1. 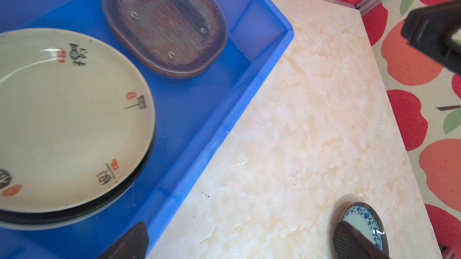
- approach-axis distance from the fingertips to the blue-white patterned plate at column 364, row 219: 0.202 m
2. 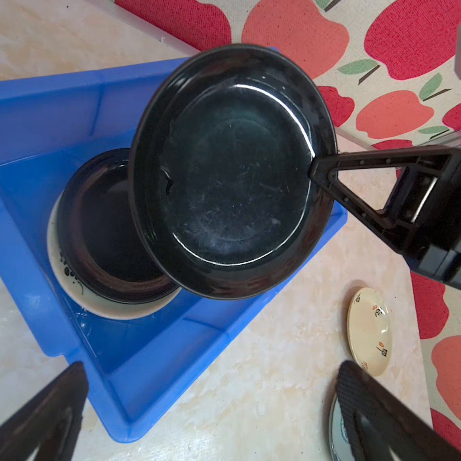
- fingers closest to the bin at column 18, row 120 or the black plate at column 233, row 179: the black plate
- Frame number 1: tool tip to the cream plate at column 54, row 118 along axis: 0.113 m
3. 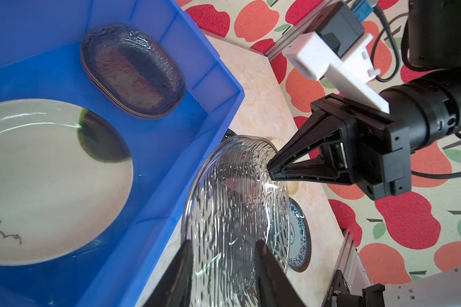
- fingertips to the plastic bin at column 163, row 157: 0.227 m
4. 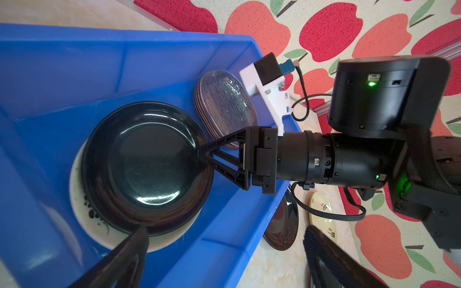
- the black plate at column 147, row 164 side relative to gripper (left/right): left
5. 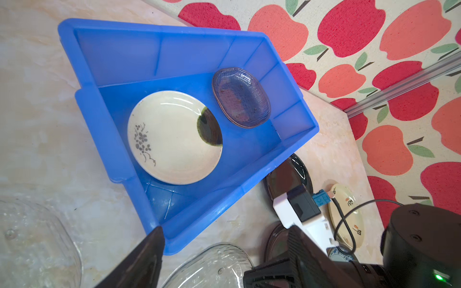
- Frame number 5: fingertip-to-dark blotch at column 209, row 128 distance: 0.225 m
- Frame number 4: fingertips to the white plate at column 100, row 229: 0.136 m
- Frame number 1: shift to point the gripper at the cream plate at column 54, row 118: left by 0.185 m; up by 0.003 m
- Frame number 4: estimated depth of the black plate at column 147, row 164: 0.195 m
